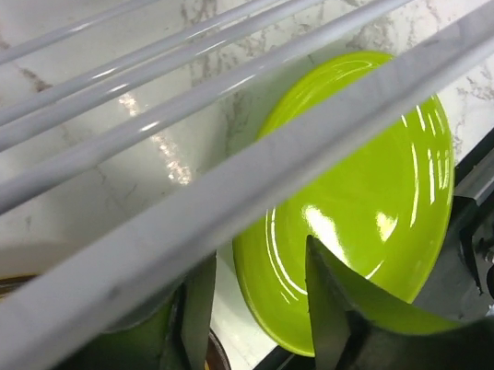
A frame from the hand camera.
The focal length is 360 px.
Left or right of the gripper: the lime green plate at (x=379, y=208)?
Right
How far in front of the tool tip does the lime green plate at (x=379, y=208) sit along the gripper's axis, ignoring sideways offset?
0.046 m
